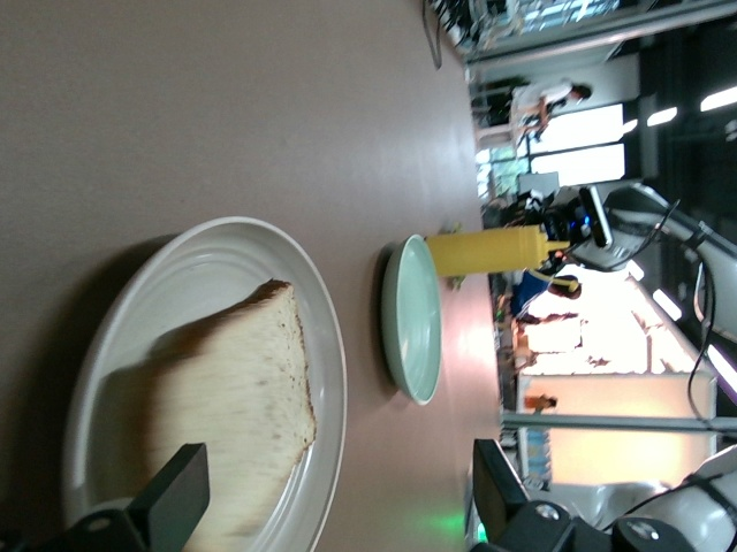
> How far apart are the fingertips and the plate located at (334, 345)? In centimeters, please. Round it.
About 15 centimetres.
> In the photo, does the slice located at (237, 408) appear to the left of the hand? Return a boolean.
True
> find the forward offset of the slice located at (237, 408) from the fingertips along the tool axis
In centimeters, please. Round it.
About 6 centimetres.
